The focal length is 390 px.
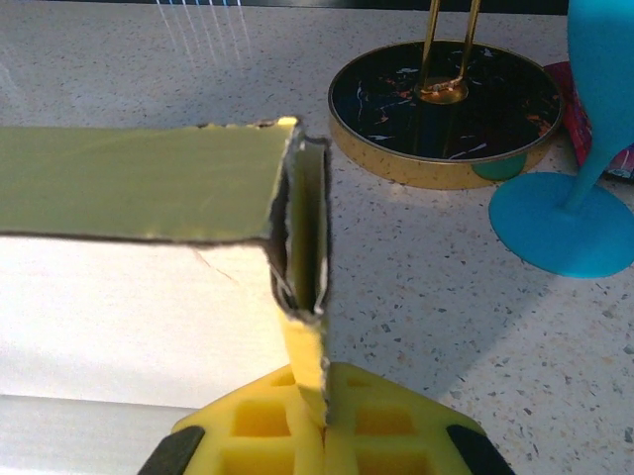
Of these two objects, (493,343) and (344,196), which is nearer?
(493,343)

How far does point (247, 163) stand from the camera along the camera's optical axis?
4.9 centimetres

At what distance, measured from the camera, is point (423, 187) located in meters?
0.234

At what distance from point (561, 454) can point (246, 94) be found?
12.13 inches

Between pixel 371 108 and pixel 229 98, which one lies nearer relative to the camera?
pixel 371 108

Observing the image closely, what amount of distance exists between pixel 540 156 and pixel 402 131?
0.281ft

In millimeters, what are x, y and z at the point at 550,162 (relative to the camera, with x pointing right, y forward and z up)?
(144, 239, 49)

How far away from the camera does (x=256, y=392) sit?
0.075 metres

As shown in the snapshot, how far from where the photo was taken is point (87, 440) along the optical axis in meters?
0.154

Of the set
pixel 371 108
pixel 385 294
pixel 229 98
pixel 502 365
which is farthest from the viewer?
pixel 229 98

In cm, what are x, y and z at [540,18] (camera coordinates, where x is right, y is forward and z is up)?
(21.0, 36.3, 21.1)

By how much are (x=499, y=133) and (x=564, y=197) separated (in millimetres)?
52

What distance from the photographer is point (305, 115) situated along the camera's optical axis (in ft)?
0.967

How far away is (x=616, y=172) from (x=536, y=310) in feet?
0.317

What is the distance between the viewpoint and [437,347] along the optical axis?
17.2 cm

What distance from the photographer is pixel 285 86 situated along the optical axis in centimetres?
32.3

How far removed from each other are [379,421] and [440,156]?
0.590 ft

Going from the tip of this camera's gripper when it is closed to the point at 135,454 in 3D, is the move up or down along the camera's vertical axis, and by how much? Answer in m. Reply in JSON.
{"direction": "down", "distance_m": 0.049}

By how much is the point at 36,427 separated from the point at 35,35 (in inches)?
18.65

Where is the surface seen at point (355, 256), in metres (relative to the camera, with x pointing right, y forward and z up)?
(0.020, 0.207, -0.008)

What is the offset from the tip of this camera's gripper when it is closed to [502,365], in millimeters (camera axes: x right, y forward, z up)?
(77, 72, -19)

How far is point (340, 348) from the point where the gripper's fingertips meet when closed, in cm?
8.4

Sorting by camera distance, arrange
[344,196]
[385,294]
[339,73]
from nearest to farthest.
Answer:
[385,294] → [344,196] → [339,73]

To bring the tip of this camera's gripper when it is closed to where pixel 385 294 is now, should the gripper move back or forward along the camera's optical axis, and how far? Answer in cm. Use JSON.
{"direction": "forward", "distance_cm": 9.8}

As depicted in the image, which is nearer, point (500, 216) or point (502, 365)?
point (502, 365)

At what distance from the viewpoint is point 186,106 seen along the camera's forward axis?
31.7 centimetres

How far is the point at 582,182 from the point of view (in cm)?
18.8
